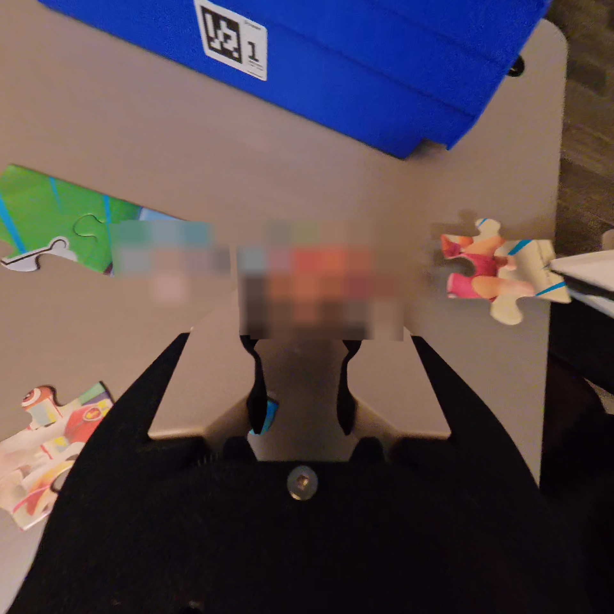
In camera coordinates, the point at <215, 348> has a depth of 3in.
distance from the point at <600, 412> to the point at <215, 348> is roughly 16in
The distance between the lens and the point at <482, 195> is 8in.
